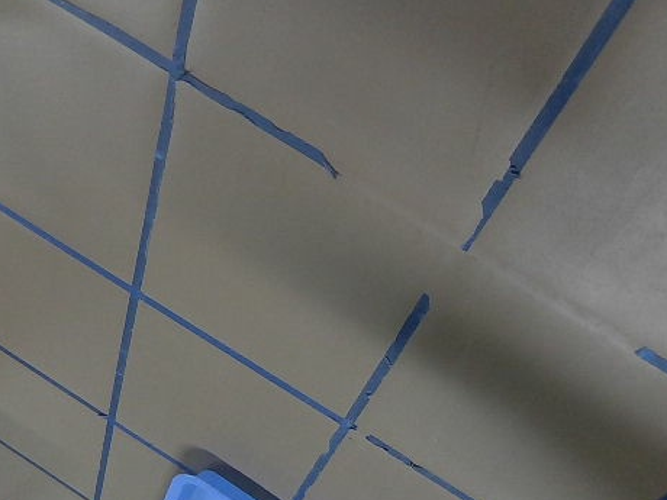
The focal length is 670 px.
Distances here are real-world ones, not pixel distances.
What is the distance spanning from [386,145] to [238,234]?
6.35 inches

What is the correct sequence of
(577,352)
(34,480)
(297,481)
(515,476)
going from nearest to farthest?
(577,352) < (515,476) < (297,481) < (34,480)

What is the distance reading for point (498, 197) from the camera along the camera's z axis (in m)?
0.438

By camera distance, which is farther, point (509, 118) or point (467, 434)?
point (467, 434)

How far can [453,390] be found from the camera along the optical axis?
0.544m

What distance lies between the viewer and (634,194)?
1.312 feet

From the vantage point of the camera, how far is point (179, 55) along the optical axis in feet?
1.595

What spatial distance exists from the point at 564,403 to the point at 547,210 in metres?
0.164

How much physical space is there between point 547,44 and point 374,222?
17.0 centimetres

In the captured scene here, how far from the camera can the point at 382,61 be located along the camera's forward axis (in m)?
0.424

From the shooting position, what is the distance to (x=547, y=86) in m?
0.389

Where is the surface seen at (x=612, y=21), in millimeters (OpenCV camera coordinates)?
(146, -119, 358)

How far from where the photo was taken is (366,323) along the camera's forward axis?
1.793 feet

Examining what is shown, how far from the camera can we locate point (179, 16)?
1.542 ft

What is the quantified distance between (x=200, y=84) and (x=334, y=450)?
14.44 inches

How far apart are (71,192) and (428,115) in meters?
0.350

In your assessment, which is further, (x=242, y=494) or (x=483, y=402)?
(x=242, y=494)

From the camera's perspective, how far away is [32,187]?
634mm

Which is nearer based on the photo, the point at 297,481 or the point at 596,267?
the point at 596,267

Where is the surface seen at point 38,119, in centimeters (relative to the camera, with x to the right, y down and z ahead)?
(-25.1, -11.1, 58.2)

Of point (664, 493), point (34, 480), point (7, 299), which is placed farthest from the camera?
point (34, 480)

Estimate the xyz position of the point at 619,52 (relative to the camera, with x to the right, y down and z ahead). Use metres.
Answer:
(0.152, -0.105, 0.364)

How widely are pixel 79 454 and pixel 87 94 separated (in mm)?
554
